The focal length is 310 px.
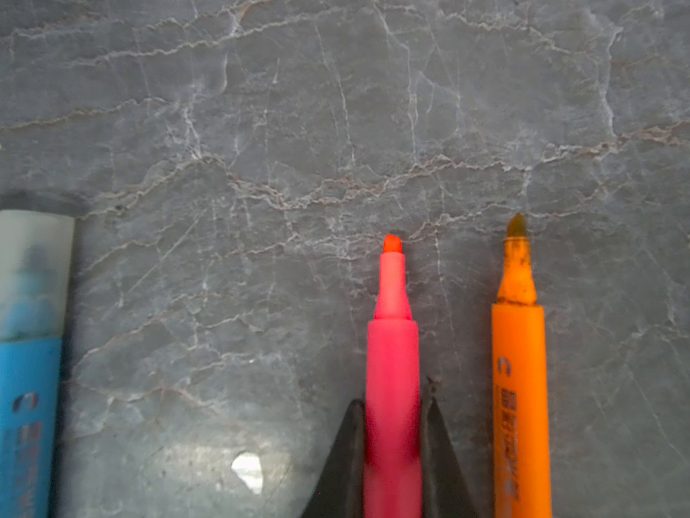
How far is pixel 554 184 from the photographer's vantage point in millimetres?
96

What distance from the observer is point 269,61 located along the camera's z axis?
0.11 meters

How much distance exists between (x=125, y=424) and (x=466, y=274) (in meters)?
0.12

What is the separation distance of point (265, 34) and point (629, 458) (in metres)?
0.18

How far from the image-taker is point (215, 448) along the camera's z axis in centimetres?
10.6

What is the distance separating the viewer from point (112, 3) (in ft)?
0.39

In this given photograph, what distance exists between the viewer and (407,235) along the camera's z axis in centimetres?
10.2

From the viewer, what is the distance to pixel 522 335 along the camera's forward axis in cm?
8.2

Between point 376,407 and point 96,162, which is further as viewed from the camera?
point 96,162

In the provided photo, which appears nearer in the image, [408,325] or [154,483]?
[408,325]

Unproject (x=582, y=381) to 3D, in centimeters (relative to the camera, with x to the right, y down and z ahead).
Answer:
(7.7, 3.7, 9.2)

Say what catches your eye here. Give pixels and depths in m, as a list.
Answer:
- uncapped orange pen (519,382): 0.082 m
- bare-tipped red-pink pen (392,349): 0.085 m

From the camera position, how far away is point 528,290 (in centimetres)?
8.4

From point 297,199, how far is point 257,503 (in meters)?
0.09

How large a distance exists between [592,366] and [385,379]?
69 millimetres

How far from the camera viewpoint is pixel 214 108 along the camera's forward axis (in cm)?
11.3

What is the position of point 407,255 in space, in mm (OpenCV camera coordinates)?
(21, -1, 101)
